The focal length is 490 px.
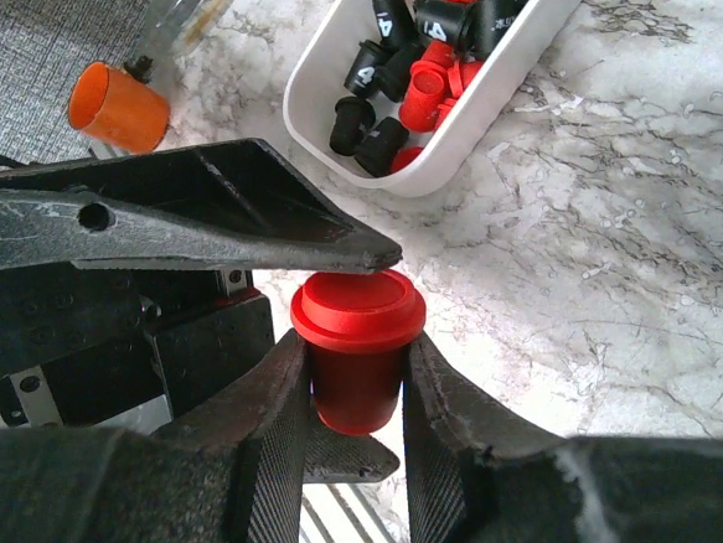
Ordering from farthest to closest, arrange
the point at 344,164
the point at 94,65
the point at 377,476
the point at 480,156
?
the point at 94,65 > the point at 344,164 > the point at 480,156 > the point at 377,476

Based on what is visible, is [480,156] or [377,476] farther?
[480,156]

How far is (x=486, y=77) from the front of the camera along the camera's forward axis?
310mm

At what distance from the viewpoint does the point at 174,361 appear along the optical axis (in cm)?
18.3

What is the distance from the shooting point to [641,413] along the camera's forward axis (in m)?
0.280

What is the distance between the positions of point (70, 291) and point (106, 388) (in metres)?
0.048

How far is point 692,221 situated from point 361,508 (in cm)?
30.1

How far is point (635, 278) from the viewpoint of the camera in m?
0.296

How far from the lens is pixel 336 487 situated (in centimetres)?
38.4

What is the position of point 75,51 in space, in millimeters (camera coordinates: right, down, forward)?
(-378, -290, 644)

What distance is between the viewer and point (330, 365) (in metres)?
0.123

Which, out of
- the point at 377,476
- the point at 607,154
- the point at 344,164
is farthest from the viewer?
the point at 344,164

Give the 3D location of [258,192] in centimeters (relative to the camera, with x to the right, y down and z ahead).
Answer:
(-3.4, -2.6, 16.3)

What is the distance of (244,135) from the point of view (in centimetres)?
53.1

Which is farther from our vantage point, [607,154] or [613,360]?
[607,154]

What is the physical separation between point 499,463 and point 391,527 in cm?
35.2

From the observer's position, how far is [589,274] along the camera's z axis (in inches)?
12.24

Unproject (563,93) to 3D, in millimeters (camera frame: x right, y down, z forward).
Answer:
(143, -126, 344)

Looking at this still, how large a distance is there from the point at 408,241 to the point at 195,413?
0.319m

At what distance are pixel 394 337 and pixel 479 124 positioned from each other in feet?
0.890

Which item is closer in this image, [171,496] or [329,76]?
[171,496]

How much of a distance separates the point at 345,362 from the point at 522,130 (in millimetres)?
293

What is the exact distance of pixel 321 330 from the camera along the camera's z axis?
0.118 m
